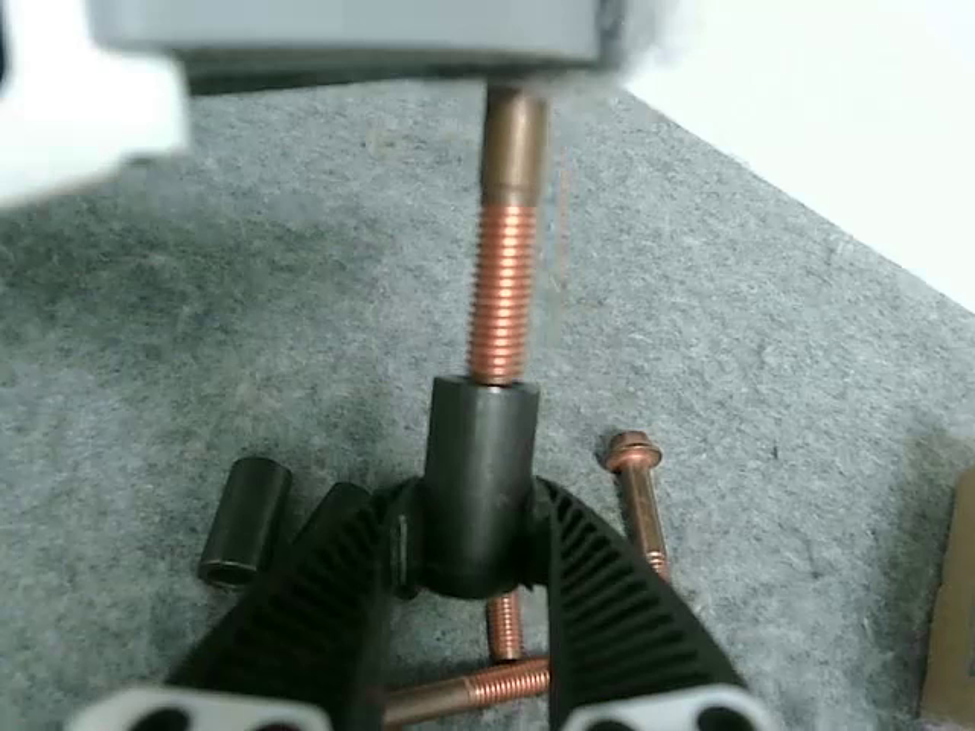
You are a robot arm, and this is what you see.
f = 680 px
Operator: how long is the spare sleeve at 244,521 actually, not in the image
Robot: 3.6 centimeters
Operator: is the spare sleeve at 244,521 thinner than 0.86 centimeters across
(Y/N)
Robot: N
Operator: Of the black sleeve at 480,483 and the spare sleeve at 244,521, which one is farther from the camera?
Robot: the spare sleeve
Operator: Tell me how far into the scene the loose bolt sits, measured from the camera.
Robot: 23.5 centimeters
